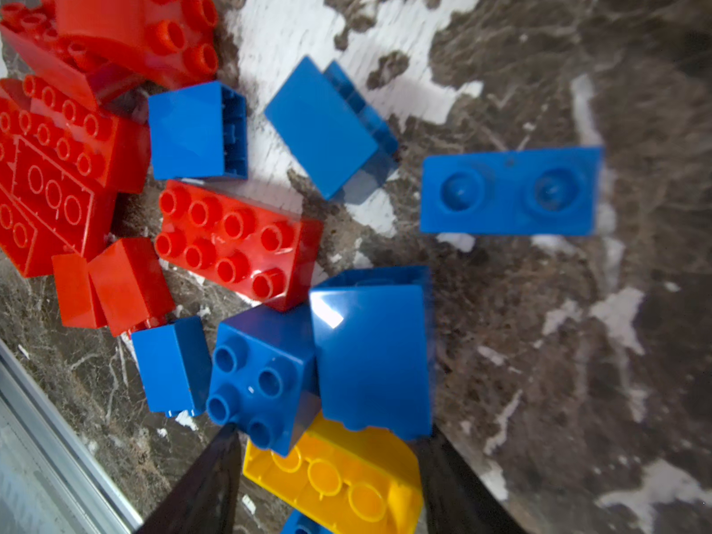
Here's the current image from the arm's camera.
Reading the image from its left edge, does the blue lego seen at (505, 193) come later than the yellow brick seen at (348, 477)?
yes

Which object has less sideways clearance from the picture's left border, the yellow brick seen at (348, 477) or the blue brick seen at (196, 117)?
the blue brick

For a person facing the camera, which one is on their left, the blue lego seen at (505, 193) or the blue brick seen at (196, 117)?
the blue lego

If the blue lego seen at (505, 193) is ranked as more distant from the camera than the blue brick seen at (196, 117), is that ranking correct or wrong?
wrong

